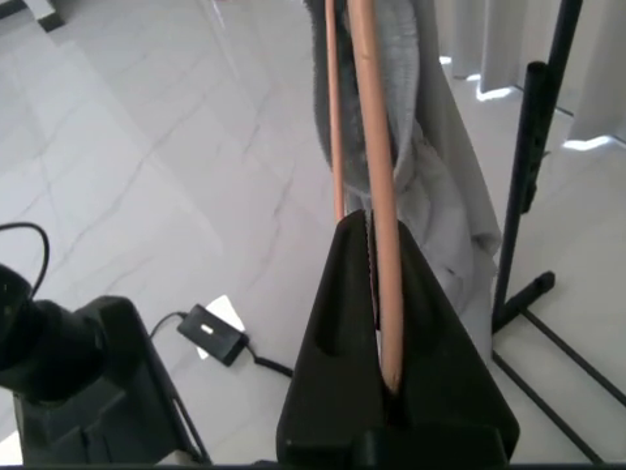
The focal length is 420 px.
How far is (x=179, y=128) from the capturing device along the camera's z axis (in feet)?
5.886

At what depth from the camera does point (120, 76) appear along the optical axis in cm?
218.0

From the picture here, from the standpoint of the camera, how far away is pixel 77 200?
5.559 feet

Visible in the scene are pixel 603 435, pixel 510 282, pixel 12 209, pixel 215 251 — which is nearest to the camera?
pixel 603 435

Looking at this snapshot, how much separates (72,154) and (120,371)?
1.748m

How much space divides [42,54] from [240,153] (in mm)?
1824

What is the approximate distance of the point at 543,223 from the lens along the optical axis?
114.6 cm

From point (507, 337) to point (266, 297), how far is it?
65.3 centimetres

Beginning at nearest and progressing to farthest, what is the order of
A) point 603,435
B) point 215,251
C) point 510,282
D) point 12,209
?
point 603,435 → point 510,282 → point 215,251 → point 12,209

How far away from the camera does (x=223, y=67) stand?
198.0cm

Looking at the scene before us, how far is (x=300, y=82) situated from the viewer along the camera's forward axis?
1.781 metres

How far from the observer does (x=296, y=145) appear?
1.583 m

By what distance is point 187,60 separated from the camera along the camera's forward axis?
2.099 metres

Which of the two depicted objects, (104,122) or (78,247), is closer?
(78,247)

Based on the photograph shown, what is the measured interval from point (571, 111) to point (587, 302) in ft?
1.954

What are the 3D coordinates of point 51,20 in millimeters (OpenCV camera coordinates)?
(-1591, -1308, 2628)

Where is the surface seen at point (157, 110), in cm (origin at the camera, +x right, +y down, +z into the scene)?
(-69.4, -55.7, 191.5)

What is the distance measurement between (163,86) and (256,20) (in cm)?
58.8

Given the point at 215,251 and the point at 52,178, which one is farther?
the point at 52,178

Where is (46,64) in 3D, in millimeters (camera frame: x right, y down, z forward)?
(-1530, -978, 2480)

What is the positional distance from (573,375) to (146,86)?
206.4cm

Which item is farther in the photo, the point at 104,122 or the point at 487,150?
the point at 104,122

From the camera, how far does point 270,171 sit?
1.523 metres
